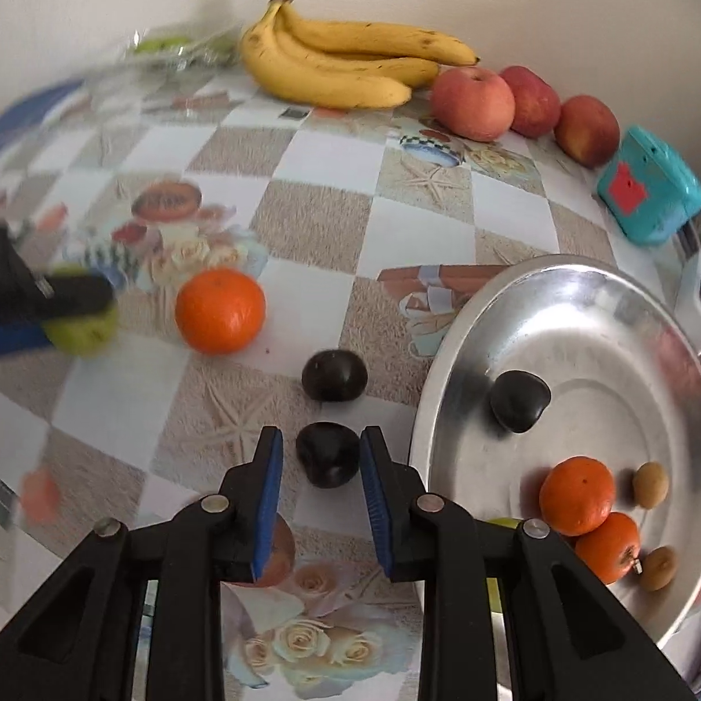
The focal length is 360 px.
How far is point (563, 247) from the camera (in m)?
0.20
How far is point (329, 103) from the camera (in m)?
0.25
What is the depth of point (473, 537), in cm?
6.2
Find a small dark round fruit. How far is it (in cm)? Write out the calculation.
Position in the image: (327, 448)
Opposite edges: (327, 421), (327, 487)
Apparent size = 487 − 421 = 66 px
True size ≈ 2.6 cm
Distance = focal length × true size ÷ apparent size = 360 × 2.6 ÷ 66 = 14.2 cm
